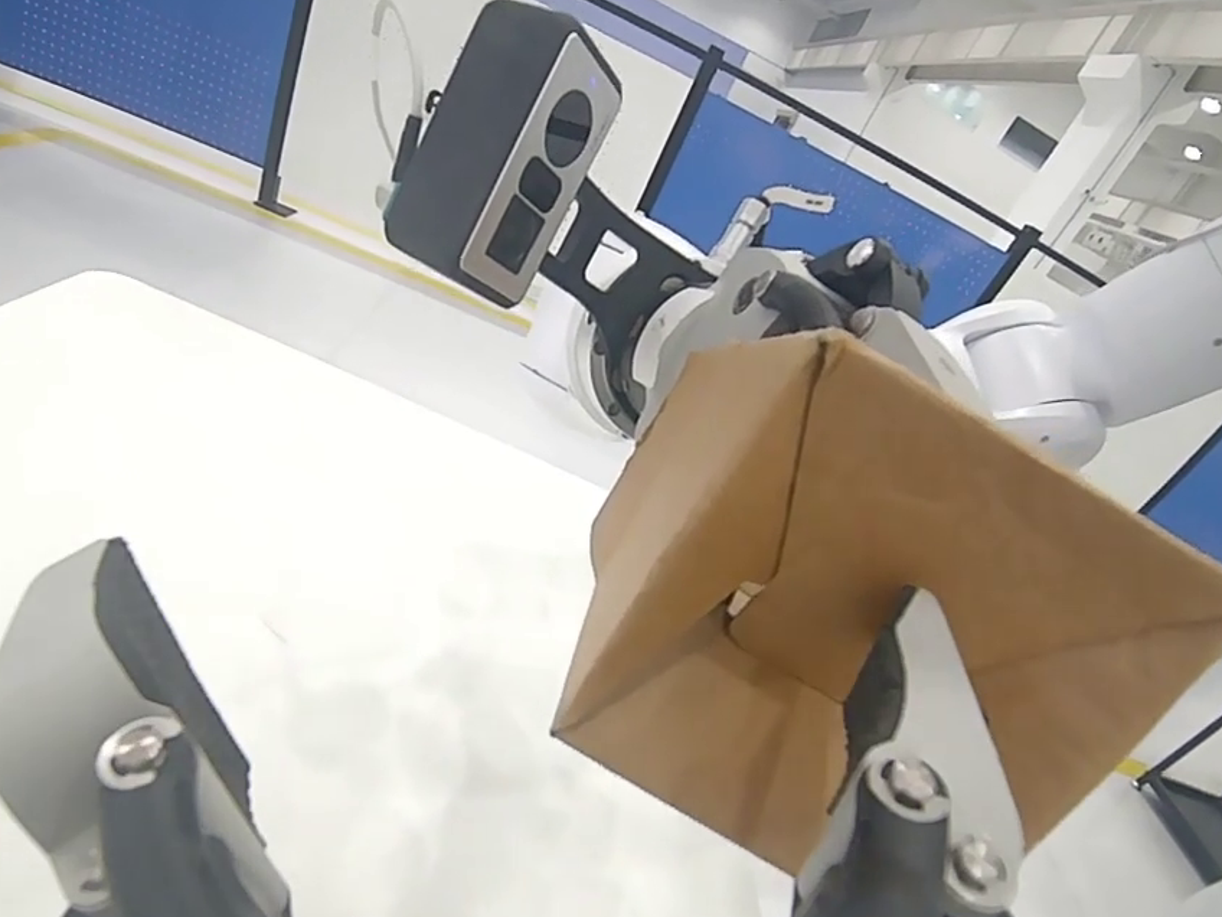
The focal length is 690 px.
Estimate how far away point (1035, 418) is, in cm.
41.9
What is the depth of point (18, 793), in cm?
7.6
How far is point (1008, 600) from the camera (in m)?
0.108
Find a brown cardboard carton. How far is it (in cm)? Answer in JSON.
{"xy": [953, 506], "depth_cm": 10.3}
